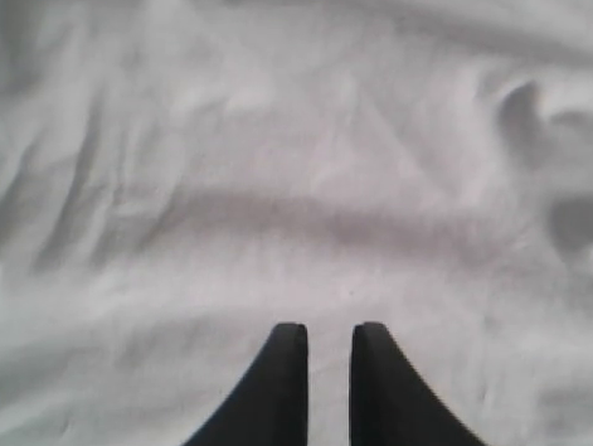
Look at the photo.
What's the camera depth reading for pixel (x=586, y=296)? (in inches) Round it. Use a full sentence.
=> From the lens, pixel (x=586, y=296) is about 8 inches away.
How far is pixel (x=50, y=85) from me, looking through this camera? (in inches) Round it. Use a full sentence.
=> Looking through the camera, pixel (x=50, y=85) is about 8 inches away.
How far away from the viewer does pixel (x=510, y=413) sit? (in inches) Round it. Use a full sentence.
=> From the viewpoint of this photo, pixel (x=510, y=413) is 8 inches away.
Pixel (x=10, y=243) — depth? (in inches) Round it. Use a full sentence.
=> Relative to the camera, pixel (x=10, y=243) sits at a depth of 8 inches.
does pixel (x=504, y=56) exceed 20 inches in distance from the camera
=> no
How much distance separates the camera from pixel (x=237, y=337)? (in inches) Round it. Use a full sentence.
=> Pixel (x=237, y=337) appears at a camera distance of 8 inches.
